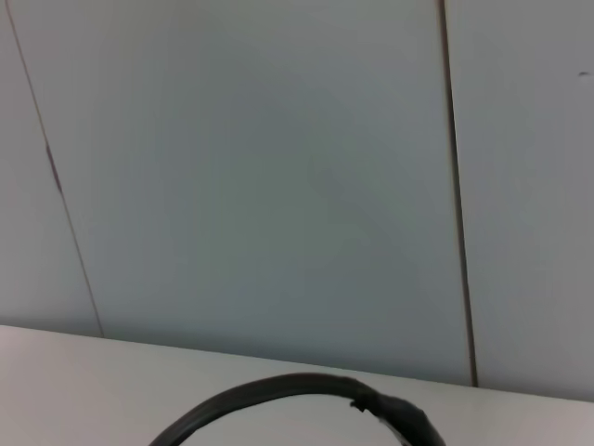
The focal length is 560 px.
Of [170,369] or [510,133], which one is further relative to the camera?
[170,369]

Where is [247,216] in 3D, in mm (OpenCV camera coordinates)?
(-46, -7, 461)

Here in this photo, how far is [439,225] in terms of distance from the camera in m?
0.385

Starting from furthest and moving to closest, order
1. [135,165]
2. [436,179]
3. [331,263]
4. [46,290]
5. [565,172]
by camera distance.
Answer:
[46,290] → [135,165] → [331,263] → [436,179] → [565,172]

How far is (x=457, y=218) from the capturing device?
376mm

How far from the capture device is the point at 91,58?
1.571 ft

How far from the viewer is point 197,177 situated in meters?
0.471

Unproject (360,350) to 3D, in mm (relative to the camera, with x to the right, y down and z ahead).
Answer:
(46, 102, 455)

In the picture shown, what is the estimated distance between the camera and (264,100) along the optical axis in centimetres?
41.4

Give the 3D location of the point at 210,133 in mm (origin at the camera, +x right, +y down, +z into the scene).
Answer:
(-74, -73, 448)

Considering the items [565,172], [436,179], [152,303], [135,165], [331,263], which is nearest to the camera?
[565,172]

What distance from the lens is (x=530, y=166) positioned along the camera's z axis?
342 millimetres

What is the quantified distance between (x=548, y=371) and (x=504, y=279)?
0.071 meters

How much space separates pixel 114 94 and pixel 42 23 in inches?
3.61

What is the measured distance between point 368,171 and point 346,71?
0.229 ft

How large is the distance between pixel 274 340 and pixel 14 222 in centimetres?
31.7

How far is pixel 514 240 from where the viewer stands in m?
0.363

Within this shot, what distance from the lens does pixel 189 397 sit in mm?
451

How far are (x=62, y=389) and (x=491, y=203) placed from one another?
0.390 meters

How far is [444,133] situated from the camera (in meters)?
0.360

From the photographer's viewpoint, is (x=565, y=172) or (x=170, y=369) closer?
(x=565, y=172)

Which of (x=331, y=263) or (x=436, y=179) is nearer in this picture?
(x=436, y=179)

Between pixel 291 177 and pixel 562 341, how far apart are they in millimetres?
218
